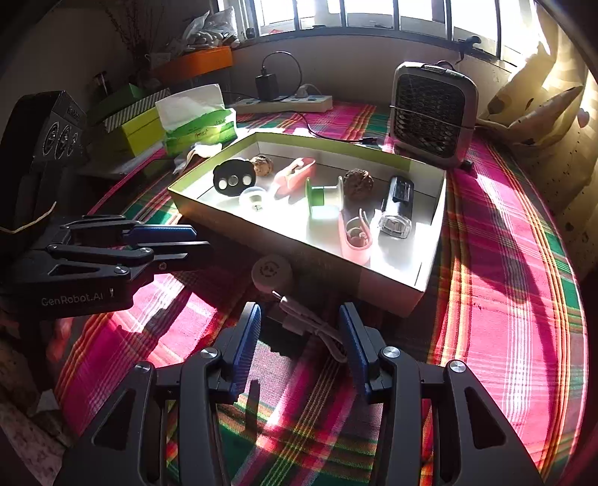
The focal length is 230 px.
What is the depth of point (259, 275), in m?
0.15
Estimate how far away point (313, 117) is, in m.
0.40
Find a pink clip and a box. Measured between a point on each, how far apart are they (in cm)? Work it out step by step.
Pink clip: pixel (291, 176), depth ≈ 22.5 cm
Box: pixel (393, 280), depth ≈ 11.5 cm
Gap in the image plane ≈ 10.8 cm
Depth gap = 22.5 − 11.5 = 11.0 cm
Distance = √(gap in the image plane² + depth gap²) = √(10.8² + 11.0²) = 15.4 cm
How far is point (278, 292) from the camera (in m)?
0.14
